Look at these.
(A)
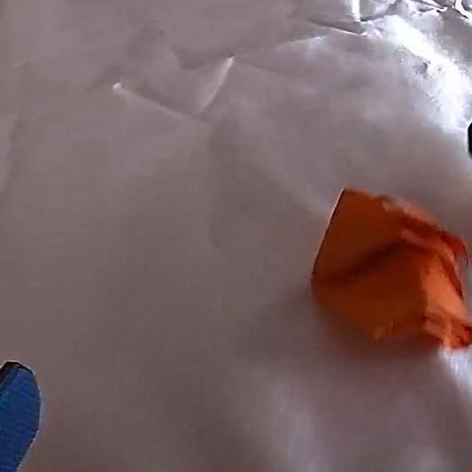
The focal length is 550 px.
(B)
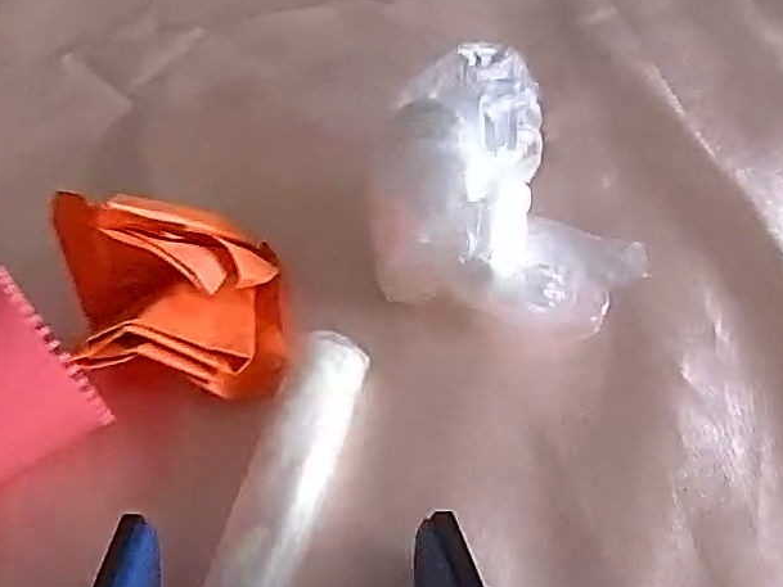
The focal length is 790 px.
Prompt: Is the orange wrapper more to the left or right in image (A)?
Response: right

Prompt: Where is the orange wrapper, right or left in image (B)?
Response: left

